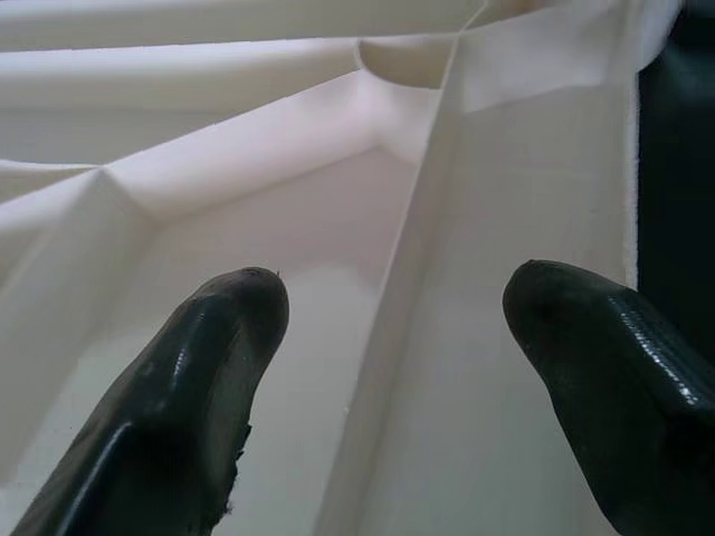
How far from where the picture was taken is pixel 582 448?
7.5 centimetres

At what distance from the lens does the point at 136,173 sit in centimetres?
22.3

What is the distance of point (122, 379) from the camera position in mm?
62

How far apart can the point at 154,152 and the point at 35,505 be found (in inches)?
7.68

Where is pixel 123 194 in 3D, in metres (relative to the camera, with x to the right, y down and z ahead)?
(-0.118, -0.038, 0.226)

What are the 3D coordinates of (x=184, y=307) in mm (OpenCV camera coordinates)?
(-29, 6, 76)

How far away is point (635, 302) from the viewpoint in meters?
0.07

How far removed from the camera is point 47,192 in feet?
0.73

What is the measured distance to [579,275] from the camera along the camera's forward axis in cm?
8.1

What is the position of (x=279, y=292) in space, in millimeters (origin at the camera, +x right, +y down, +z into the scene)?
(-17, 5, 99)

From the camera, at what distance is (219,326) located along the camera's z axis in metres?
0.07

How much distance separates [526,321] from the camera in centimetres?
9.3

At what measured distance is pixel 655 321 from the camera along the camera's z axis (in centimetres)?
6.6

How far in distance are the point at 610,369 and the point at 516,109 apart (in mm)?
161

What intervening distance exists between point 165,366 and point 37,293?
0.18 meters

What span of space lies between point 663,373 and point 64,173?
10.66 inches

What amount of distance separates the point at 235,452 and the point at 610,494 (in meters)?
0.06
